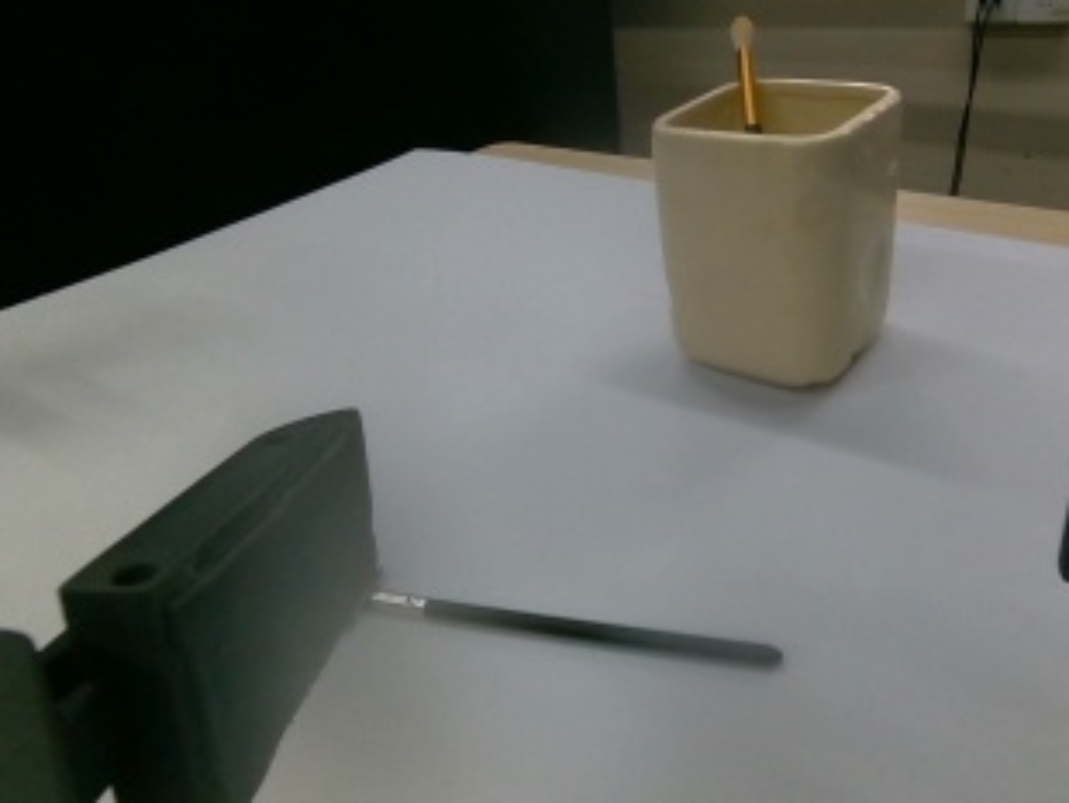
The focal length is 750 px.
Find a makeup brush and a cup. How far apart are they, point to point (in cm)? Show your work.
Makeup brush: at (743, 32), depth ≈ 33.0 cm
Cup: at (777, 198), depth ≈ 27.3 cm
Difference across the image ≈ 8.8 cm
Depth difference = 33.0 − 27.3 = 5.7 cm
Straight-line distance = √(difference across the image² + depth difference²) = √(8.8² + 5.7²) = 10.5 cm
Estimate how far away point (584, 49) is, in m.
1.406
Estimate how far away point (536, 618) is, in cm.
23.9
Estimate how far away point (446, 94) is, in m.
1.244
